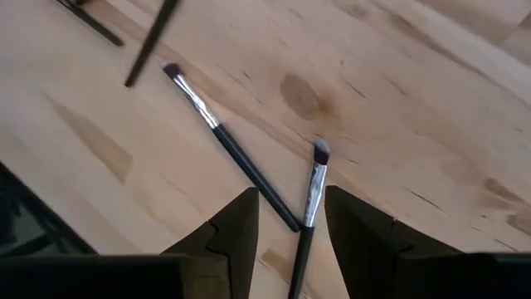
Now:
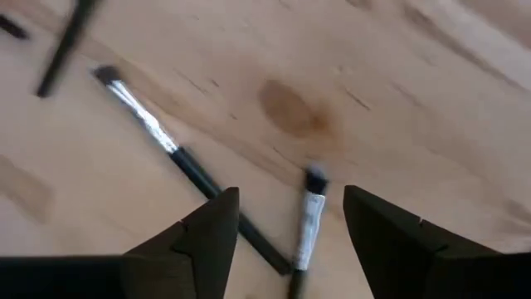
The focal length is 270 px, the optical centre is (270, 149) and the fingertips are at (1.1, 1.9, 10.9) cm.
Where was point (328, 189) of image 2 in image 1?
[331, 160]
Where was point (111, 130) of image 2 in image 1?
[173, 112]
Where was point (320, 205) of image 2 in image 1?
[323, 174]
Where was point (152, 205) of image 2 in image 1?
[199, 171]
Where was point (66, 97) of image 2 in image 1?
[145, 88]
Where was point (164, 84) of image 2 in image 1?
[212, 77]
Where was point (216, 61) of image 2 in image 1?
[249, 59]
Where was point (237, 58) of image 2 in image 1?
[265, 57]
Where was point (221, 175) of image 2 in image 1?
[250, 147]
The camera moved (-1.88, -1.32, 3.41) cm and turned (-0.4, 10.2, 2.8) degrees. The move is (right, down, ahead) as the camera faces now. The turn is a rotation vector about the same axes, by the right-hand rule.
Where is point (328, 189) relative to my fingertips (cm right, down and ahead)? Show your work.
Match in image 1: (331, 160)
Lens distortion: small
Corrected for the turn = (331, 160) rotated by (0.4, -10.2, -2.8) degrees = (282, 156)
Disparity in x = 282 - 328 = -46 px
Pixels from centre = 282 - 270 = 12 px
Depth = (focal length × move right - pixels from centre × move ahead) / disparity = (270 × (-1.88) - 12 × 3.41) / (-46) = (-507.6 - 40.92) / (-46) = -548.52 / (-46) = 11.9 cm
Right of the camera = (x - centre x) × depth / focal length = (328 - 270) × 11.9 / 270 = 2.6 cm
Down from the camera = (y - centre y) × depth / focal length = (189 - 149) × 11.9 / 270 = 1.8 cm
From the fingertips = (right, down, depth) - fingertips = (2.6, 1.8, 11.9) - (1.1, 1.9, 10.9) = (1.5, -0.1, 1.0) cm
Between the fingers? maybe
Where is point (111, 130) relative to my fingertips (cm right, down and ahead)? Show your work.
Match in image 1: (173, 112)
Lens distortion: small
Corrected for the turn = (173, 112) rotated by (0.4, -10.2, -2.8) degrees = (112, 113)
Disparity in y = 113 - 130 = -17 px
Pixels from centre = 113 - 149 = -36 px
Depth = (focal length × move down - pixels from centre × move ahead) / disparity = (270 × (-1.32) - (-36) × 3.41) / (-17) = (-356.4 - (-122.76)) / (-17) = -233.64 / (-17) = 13.7 cm
Right of the camera = (x - centre x) × depth / focal length = (111 - 270) × 13.7 / 270 = -8.1 cm
Down from the camera = (y - centre y) × depth / focal length = (130 - 149) × 13.7 / 270 = -1.0 cm
From the fingertips = (right, down, depth) - fingertips = (-8.1, -1.0, 13.7) - (1.1, 1.9, 10.9) = (-9.2, -2.9, 2.8) cm
Between the fingers? no
